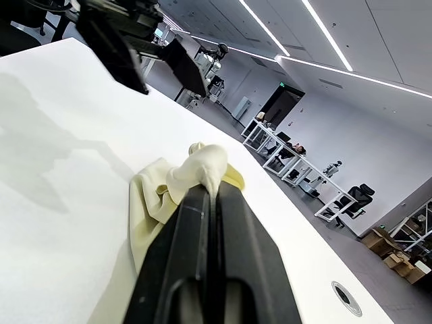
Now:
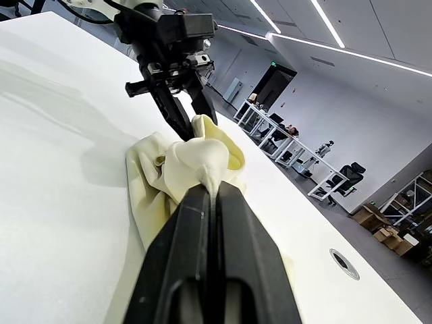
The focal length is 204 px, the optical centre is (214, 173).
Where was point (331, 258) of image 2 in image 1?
[332, 291]
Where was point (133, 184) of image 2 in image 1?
[134, 210]
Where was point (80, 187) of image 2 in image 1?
[83, 217]
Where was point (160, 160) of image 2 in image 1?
[163, 188]
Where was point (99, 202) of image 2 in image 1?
[100, 233]
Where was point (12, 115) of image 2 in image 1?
[27, 144]
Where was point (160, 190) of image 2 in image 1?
[159, 221]
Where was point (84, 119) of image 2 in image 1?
[93, 147]
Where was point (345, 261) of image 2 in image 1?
[347, 295]
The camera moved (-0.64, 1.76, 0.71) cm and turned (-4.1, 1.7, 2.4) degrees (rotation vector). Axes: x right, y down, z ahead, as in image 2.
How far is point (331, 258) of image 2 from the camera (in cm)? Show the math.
In image 1: (332, 291)
Lens distortion: small
With the camera's turn undone = (332, 291) rotated by (4.1, -1.7, -2.4) degrees = (324, 266)
Parallax in y = 266 − 258 = 8 px, too small to triangulate
Depth by eye ≈ 34.1 cm
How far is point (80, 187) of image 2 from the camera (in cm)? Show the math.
In image 1: (83, 217)
Lens distortion: small
With the camera's turn undone = (83, 217) rotated by (4.1, -1.7, -2.4) degrees = (78, 208)
Parallax in y = 208 − 187 = 21 px
Pixels from centre = 208 − 173 = 35 px
Depth = (focal length × move down − pixels from centre × move ahead) / parallax = (204 × 1.76 − 35 × 0.71) / 21 = (359.04 − 24.85) / 21 = 334.19 / 21 = 15.9 cm
